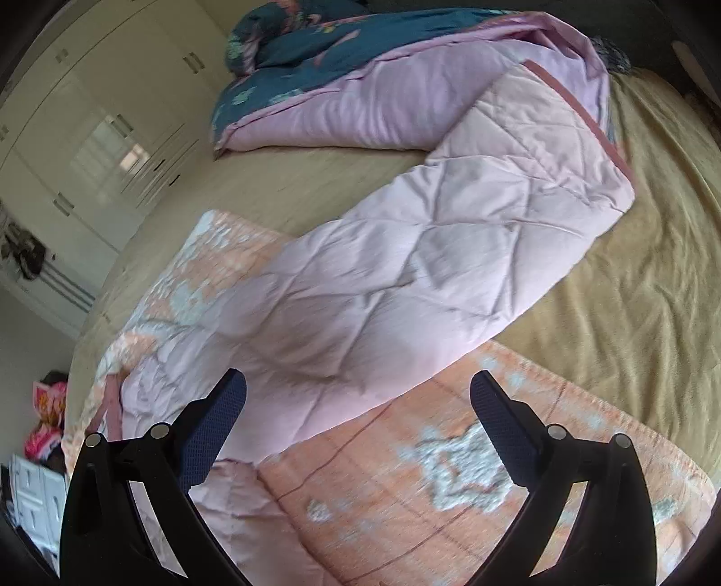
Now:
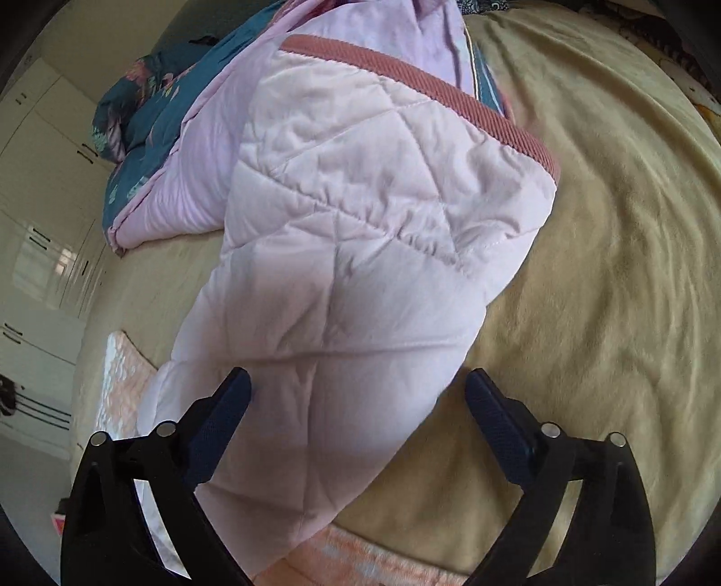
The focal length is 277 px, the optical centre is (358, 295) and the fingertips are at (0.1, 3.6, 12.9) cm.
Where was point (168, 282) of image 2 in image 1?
[308, 178]
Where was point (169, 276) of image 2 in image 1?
[309, 174]
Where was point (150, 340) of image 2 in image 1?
[277, 217]
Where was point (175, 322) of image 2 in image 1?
[324, 205]
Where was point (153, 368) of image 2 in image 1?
[284, 234]
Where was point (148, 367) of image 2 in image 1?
[276, 234]
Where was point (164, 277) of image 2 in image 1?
[300, 174]
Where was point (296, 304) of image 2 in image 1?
[507, 195]
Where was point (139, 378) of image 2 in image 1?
[258, 243]
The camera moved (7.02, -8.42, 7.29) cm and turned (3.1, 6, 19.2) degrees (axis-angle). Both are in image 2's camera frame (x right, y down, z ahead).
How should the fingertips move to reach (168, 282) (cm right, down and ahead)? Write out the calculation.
In image 1: (308, 178)
Lens distortion: too large to triangulate
Depth by eye ~ 24.5 cm
Right of the camera ~ -20.3 cm
Down from the camera ~ -1.4 cm
From the fingertips = (right, down, depth) - fingertips = (-20.3, -1.4, 24.5) - (0.1, 3.6, 12.9) = (-20.4, -5.0, 11.6) cm
Between the fingers? no
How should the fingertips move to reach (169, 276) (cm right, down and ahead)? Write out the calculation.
In image 1: (309, 174)
Lens distortion: too large to triangulate
Depth by eye ~ 25.1 cm
Right of the camera ~ -20.7 cm
Down from the camera ~ -2.2 cm
From the fingertips = (right, down, depth) - fingertips = (-20.7, -2.2, 25.1) - (0.1, 3.6, 12.9) = (-20.8, -5.8, 12.2) cm
Between the fingers? no
